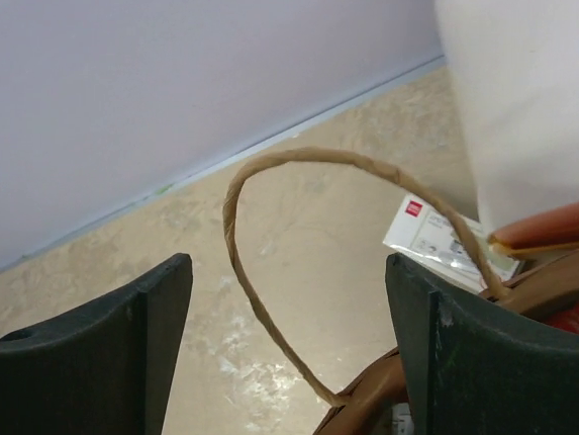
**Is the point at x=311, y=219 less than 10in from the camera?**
no

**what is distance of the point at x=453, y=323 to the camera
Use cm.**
8.8cm

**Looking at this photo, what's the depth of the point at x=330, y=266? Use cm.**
43.0cm

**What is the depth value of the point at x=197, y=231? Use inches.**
20.4in

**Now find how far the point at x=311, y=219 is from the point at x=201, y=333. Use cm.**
20.3cm

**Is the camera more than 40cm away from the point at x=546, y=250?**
no

